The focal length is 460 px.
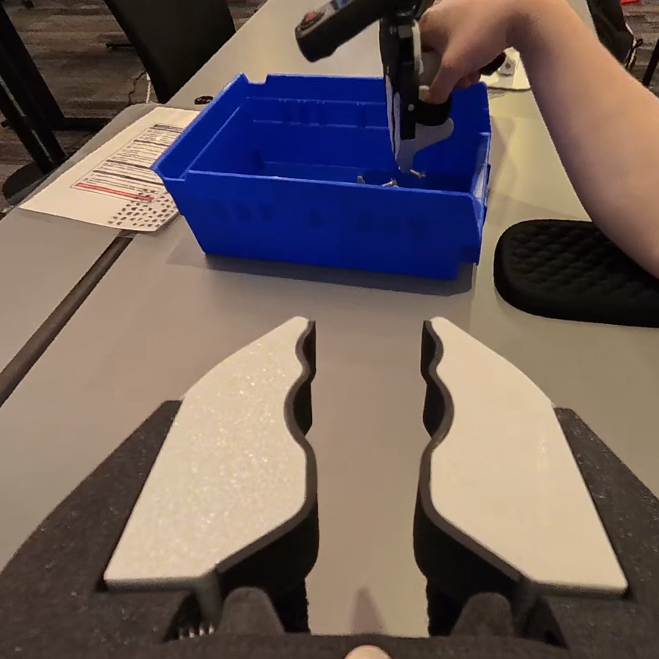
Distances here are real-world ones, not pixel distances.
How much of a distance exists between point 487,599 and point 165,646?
0.127 feet

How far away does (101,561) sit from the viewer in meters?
0.066

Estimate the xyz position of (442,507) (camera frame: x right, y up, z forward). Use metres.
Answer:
(0.018, -0.028, 0.070)

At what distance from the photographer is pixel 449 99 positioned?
0.443m

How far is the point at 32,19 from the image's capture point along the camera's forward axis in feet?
12.058

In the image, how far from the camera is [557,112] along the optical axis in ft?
1.267

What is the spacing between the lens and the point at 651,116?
0.352m

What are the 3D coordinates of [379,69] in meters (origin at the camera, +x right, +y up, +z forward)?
(0.099, 0.471, 0.866)

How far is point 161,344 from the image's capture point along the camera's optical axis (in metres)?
0.429

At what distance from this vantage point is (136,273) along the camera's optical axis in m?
0.500

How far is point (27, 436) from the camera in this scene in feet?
1.244

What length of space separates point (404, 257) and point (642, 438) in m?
0.243

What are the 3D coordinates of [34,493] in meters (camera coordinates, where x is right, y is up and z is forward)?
(-0.204, -0.118, 0.345)

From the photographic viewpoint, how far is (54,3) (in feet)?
12.947
